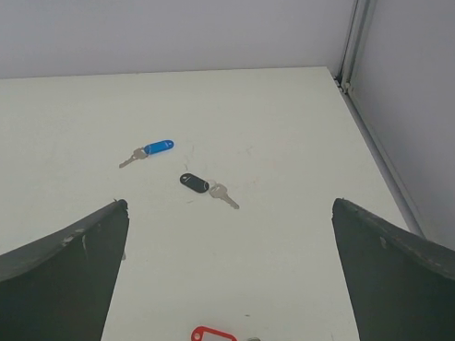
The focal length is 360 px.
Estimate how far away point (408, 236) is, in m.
0.10
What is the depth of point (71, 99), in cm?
67.6
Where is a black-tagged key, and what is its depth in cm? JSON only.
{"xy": [196, 183], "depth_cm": 51.6}
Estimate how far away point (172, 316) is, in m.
0.38
